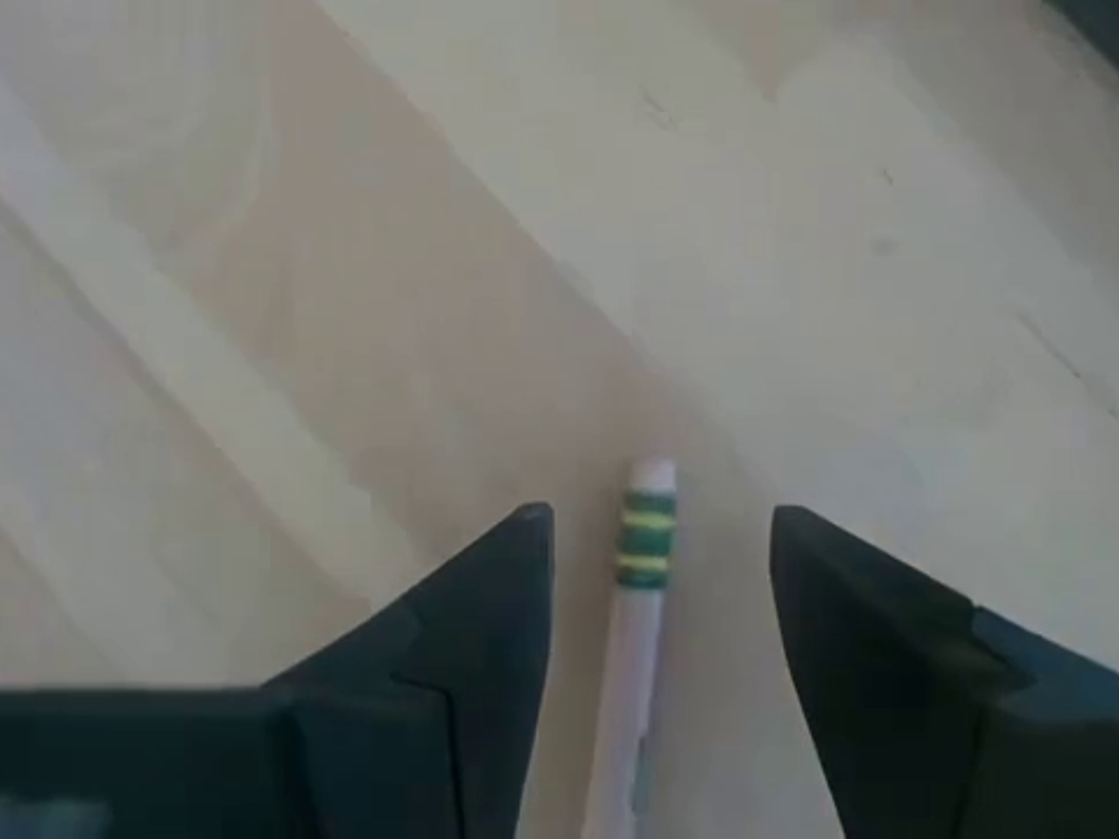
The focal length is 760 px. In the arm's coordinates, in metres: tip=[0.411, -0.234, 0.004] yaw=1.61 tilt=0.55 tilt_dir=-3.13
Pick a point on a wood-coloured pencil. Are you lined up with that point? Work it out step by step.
Wood-coloured pencil: pixel (637, 611)
Going straight down, the gripper lands at: (652, 549)
Error right in the image ~ -0.002 m
Error up in the image ~ -0.010 m
Image right, in the arm's axes = (cos(yaw), sin(yaw)) = (cos(1.61), sin(1.61)) = (-0.039, 0.999)
Image up, in the arm's axes = (-sin(yaw), cos(yaw)) = (-0.999, -0.039)
Move = error right * image right + error up * image up = -0.002 * (-0.039, 0.999) + (-0.010) * (-0.999, -0.039) = (0.010, -0.002) m
Target = tip + move = (0.411, -0.234) + (0.010, -0.002) = (0.421, -0.236) m
Distance to move = sqrt(0.010**2 + (-0.002)**2) = 0.010 m
Lined up (within 0.02 m)? 0.010 < 0.02, so yes
